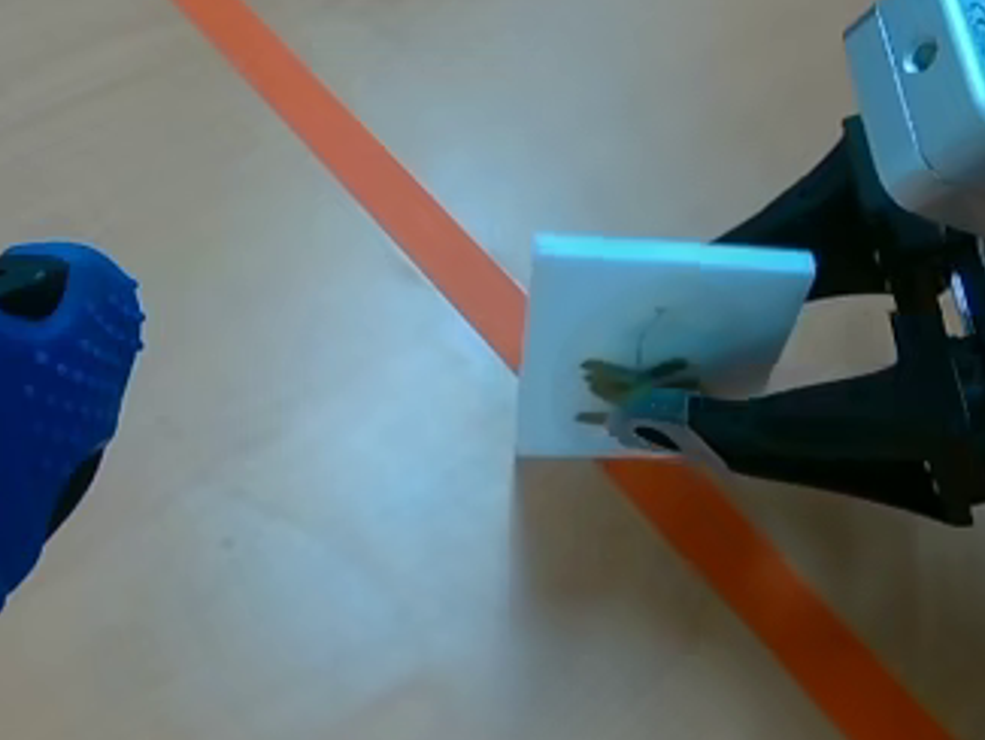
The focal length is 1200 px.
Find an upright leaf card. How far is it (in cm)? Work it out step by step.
Pixel: (662, 341)
Edges: (525, 344), (779, 354)
Size in the image = √((779 - 525)² + (354 - 344)²) = 254 px
True size ≈ 5.9 cm
Depth = focal length × true size / size in the image = 1200 × 5.9 / 254 = 27.9 cm
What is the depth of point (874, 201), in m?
0.27
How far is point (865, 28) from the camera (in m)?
0.22
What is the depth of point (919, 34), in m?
0.20
